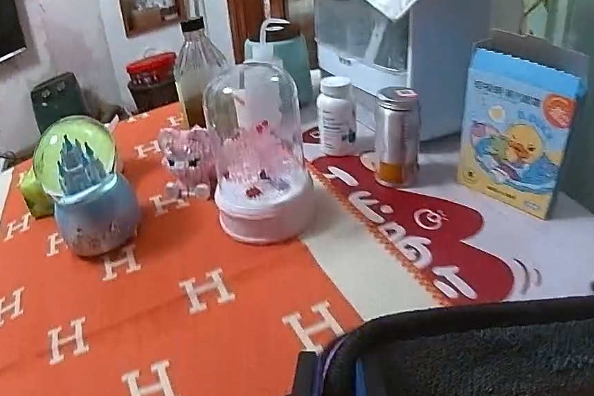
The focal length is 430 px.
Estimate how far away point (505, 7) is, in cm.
45.6
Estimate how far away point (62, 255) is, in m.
0.447
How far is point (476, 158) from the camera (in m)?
0.475
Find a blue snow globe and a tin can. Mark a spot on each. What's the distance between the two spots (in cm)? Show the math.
Blue snow globe: at (98, 215), depth ≈ 41.1 cm
Tin can: at (399, 106), depth ≈ 44.3 cm
Offset across the image ≈ 34.7 cm
Depth offset = 44.3 - 41.1 = 3.2 cm
Distance = √(offset across the image² + depth offset²) = √(34.7² + 3.2²) = 34.8 cm
